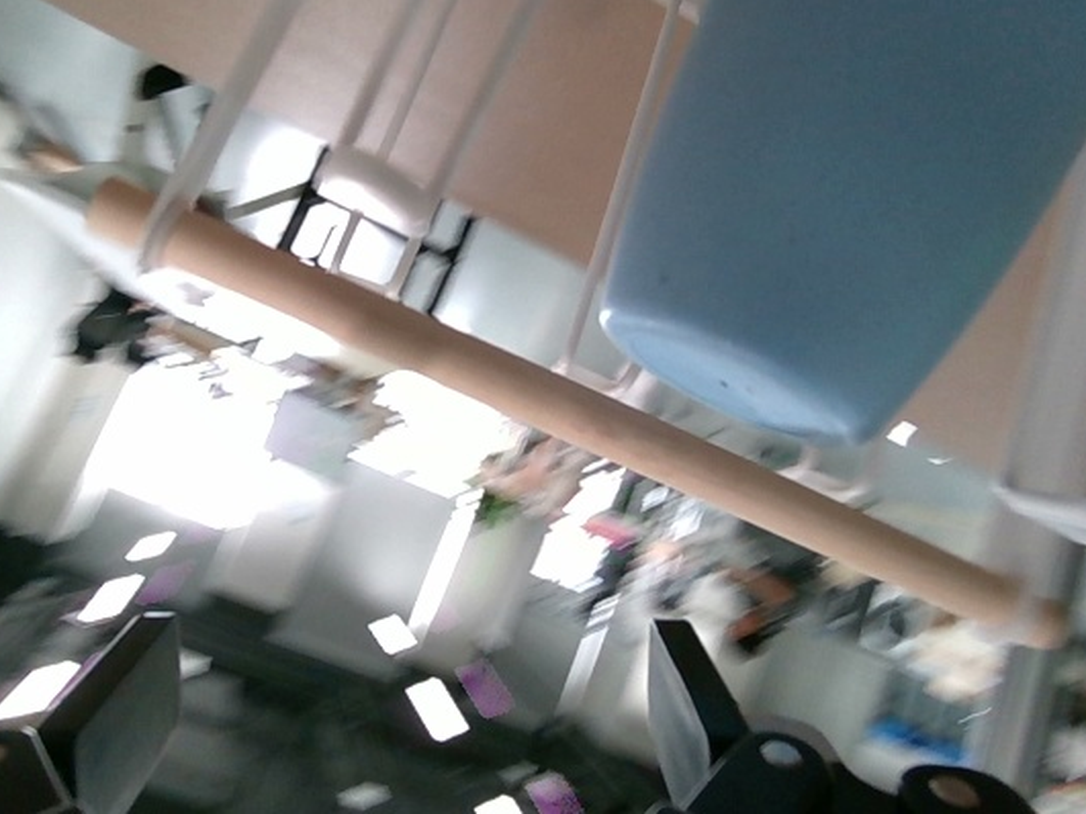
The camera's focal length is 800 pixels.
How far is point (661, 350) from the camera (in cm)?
14.6
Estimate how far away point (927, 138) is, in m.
0.13
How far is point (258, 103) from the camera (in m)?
0.55
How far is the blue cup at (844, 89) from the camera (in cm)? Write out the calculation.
Actual size ~ 6.6 cm
Edges: (702, 25), (1059, 186)
Size in the image = sqrt((1059 - 702)**2 + (186 - 25)**2) = 392 px
Distance from the camera = focal length * actual size / size in the image = 800 * 6.6 / 392 = 13.5 cm
